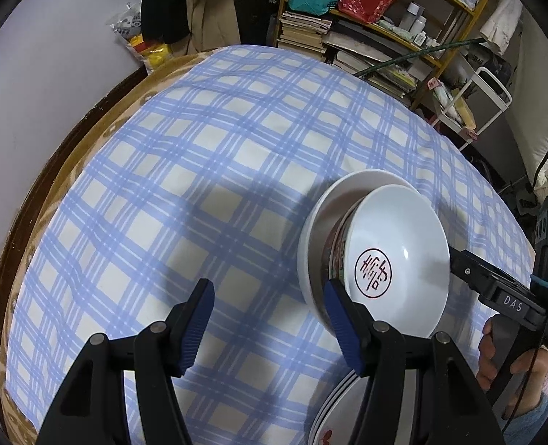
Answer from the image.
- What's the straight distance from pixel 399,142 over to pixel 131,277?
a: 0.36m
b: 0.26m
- a: 0.36m
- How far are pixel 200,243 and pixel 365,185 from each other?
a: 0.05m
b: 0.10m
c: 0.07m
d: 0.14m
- d: 0.14m
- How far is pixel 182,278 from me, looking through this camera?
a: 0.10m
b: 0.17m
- b: 0.17m
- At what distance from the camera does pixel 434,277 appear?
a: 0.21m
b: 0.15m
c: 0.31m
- b: 0.15m
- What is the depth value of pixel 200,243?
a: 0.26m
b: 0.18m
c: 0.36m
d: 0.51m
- b: 0.18m
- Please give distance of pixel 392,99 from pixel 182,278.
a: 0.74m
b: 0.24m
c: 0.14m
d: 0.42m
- d: 0.42m
